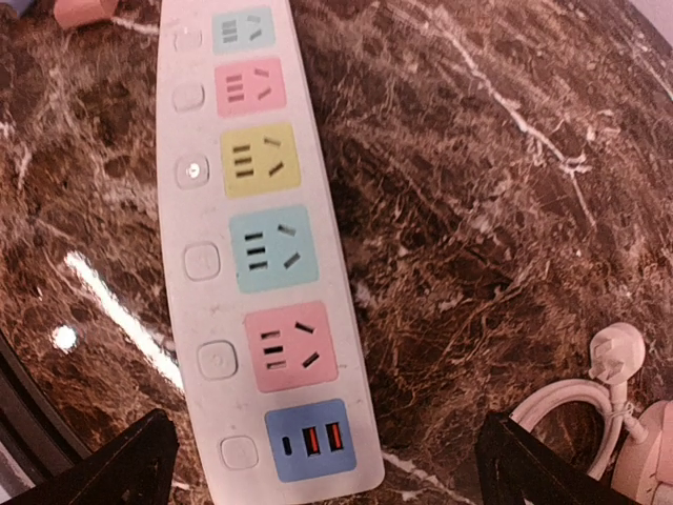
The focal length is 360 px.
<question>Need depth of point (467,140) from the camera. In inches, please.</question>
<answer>7.9</answer>
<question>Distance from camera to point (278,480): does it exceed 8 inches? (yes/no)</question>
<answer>no</answer>
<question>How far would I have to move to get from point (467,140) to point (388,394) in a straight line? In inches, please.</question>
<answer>6.0</answer>
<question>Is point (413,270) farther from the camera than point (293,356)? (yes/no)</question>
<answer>yes</answer>
